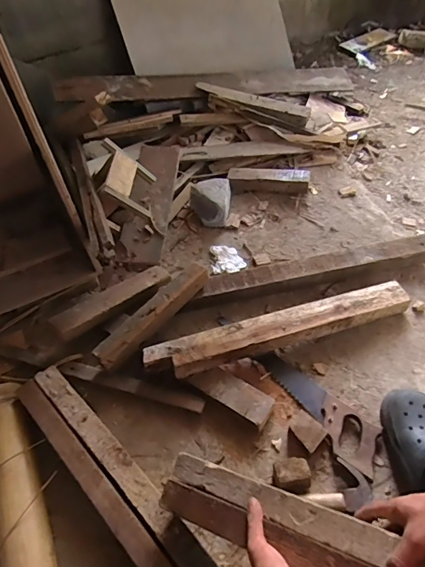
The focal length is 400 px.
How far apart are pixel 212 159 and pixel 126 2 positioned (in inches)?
25.13

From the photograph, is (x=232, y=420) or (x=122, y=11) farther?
(x=122, y=11)

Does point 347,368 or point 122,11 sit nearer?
point 347,368

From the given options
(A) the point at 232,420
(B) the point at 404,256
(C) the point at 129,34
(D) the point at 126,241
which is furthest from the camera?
(C) the point at 129,34

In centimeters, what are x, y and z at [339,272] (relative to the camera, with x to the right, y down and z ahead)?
(29.8, -2.6, 93.9)

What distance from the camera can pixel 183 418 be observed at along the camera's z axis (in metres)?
0.778

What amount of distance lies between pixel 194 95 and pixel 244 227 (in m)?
0.558

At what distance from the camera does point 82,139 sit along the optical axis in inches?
50.45

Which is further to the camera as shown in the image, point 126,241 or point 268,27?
point 268,27

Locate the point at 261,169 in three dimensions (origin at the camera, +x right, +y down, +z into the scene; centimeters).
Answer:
(14.7, -34.1, 119.3)

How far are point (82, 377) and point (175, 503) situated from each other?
0.355m

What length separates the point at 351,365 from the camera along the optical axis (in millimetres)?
840

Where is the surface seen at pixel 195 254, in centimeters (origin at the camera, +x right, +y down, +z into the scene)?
(-4.4, -7.8, 105.4)

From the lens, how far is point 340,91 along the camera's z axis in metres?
1.482

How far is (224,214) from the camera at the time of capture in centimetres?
105.7

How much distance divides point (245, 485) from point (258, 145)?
3.291ft

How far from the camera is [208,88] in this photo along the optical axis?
4.385ft

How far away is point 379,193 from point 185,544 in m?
1.025

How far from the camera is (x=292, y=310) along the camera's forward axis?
855 millimetres

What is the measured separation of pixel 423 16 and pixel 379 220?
124.8 cm

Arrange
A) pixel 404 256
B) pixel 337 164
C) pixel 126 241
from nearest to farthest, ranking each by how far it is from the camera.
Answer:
1. pixel 404 256
2. pixel 126 241
3. pixel 337 164

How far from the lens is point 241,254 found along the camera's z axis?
1.042 metres

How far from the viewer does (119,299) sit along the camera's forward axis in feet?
2.923
